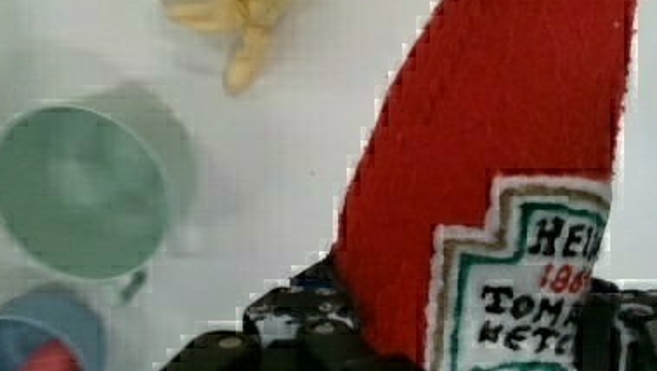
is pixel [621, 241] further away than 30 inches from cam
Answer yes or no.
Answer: No.
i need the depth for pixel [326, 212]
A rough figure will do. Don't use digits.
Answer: Fifteen inches.
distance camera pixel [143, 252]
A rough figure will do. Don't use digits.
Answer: Fifteen inches.
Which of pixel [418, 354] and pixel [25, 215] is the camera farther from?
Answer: Pixel [25, 215].
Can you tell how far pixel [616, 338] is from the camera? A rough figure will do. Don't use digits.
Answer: Five inches.
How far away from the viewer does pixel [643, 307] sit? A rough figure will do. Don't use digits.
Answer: Five inches.
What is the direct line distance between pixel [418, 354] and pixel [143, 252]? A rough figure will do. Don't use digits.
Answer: Twelve inches.
